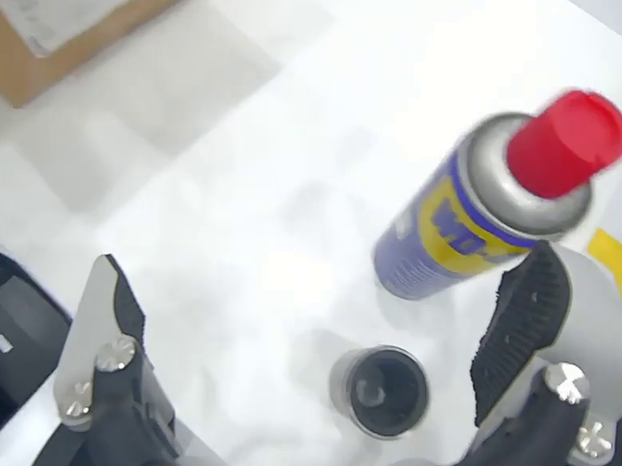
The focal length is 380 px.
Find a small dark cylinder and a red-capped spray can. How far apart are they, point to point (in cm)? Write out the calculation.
Small dark cylinder: pixel (385, 388), depth: about 24.1 cm
Red-capped spray can: pixel (460, 216), depth: about 17.1 cm
Difference across the image: about 10.6 cm
Depth difference = 24.1 - 17.1 = 7.0 cm
Straight-line distance = sqrt(difference across the image^2 + depth difference^2) = sqrt(10.6^2 + 7.0^2) = 12.7 cm
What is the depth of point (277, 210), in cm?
32.0
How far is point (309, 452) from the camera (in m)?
0.268
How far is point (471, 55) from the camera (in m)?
0.384
